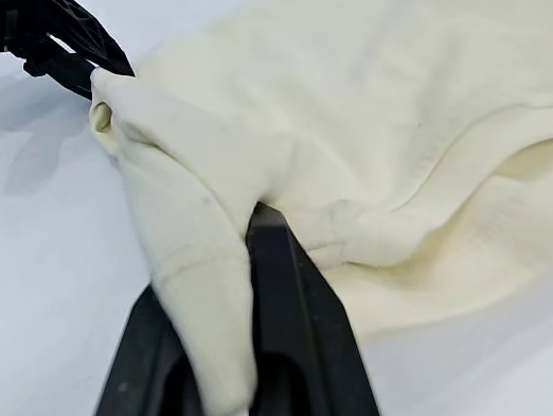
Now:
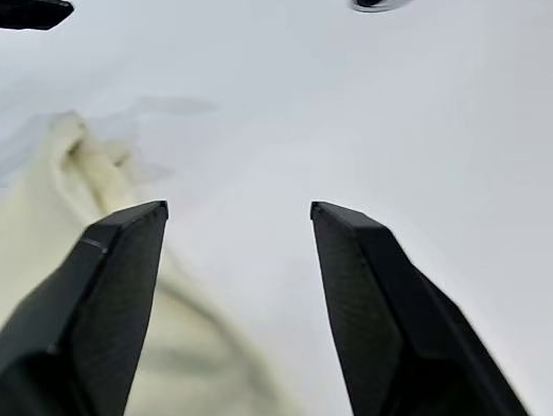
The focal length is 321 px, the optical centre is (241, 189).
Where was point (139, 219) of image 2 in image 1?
on the gripper
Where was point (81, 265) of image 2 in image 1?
on the gripper
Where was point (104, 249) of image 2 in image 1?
on the gripper
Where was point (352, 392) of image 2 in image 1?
on the gripper
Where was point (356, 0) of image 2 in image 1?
out of view
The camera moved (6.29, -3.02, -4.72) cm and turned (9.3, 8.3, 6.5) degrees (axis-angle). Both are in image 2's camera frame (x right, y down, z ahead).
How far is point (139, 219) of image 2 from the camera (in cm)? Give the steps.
In image 1: it moves with the camera, so can't triangulate
Depth by eye ~ 8.2 cm
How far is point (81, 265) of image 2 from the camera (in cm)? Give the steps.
In image 1: it moves with the camera, so can't triangulate
Depth by eye ~ 6.3 cm
